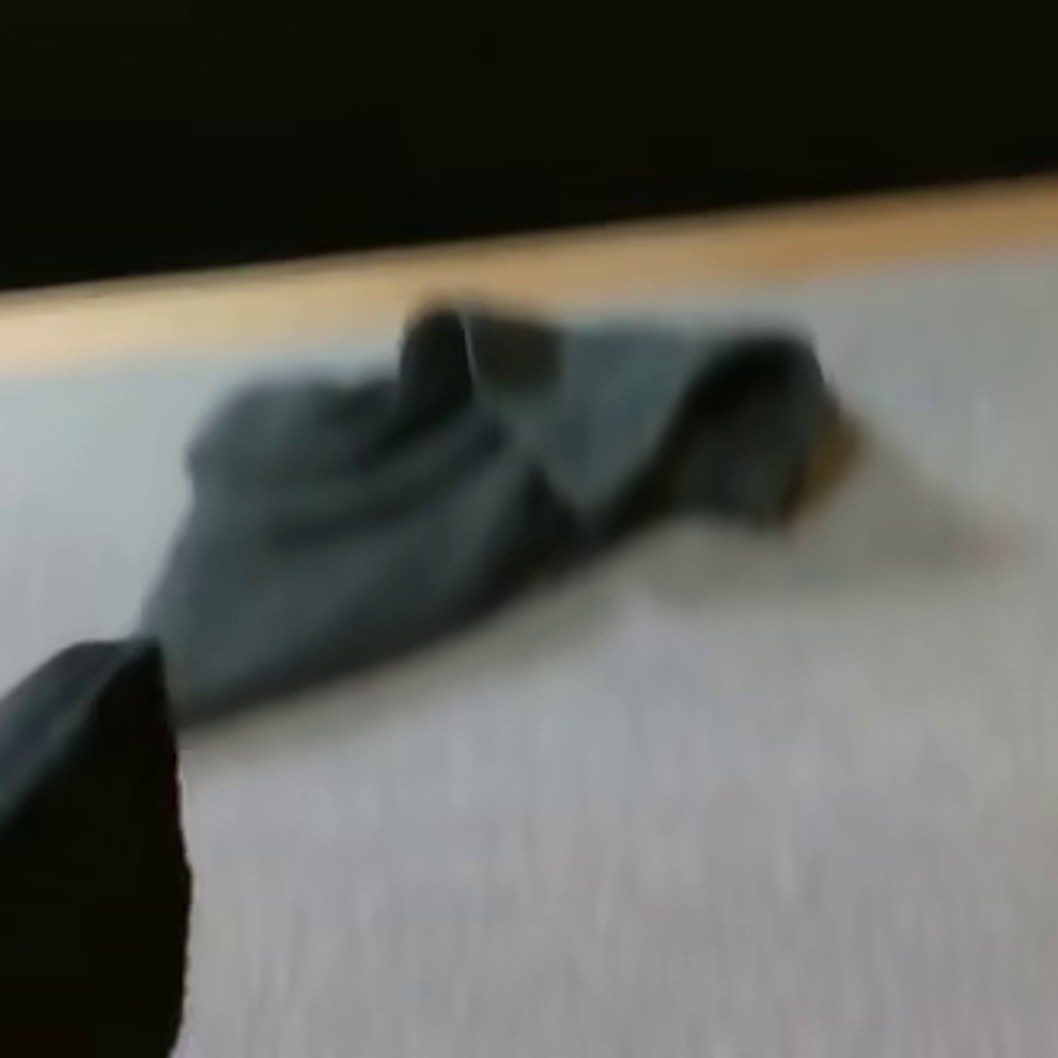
sensor-to-cloth at 370,514 distance: 68.1 centimeters
the cloth at 370,514 major axis length: 24.8 centimeters
